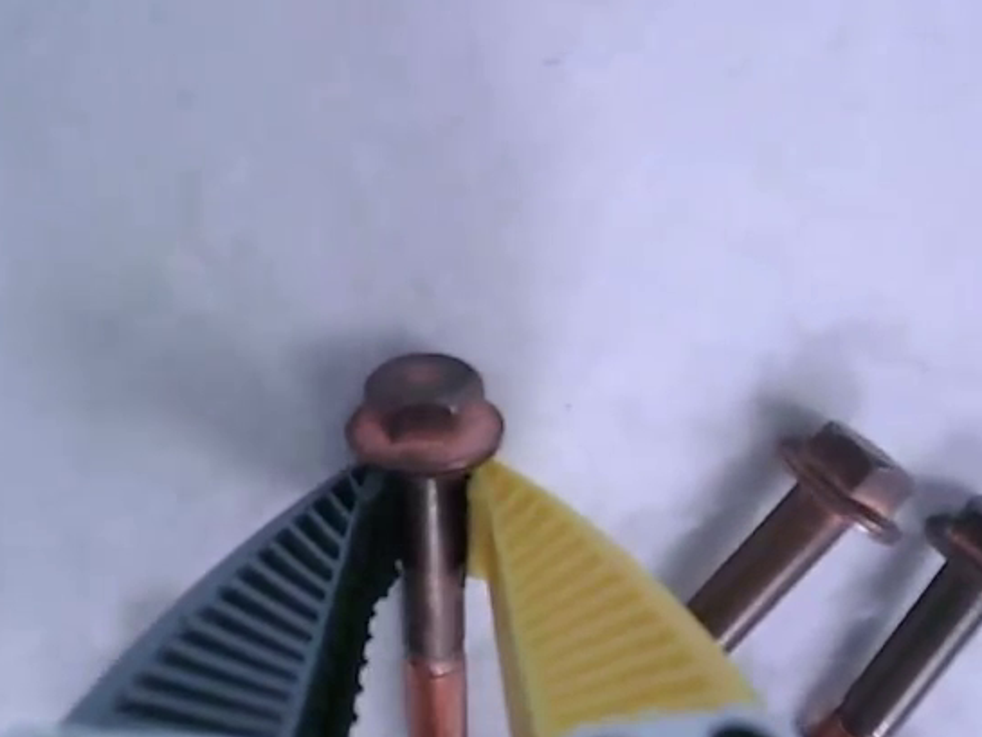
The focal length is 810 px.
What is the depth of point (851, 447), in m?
0.12
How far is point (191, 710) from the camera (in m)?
0.08
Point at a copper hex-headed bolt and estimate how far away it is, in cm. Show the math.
Position in the image: (851, 485)
Endpoints: (708, 579), (889, 458)
Apparent size = √((889 − 708)² + (579 − 458)²) = 218 px
Physical size ≈ 3.4 cm
Depth = focal length × physical size / apparent size = 810 × 3.4 / 218 = 12.6 cm
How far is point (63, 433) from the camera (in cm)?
11.4
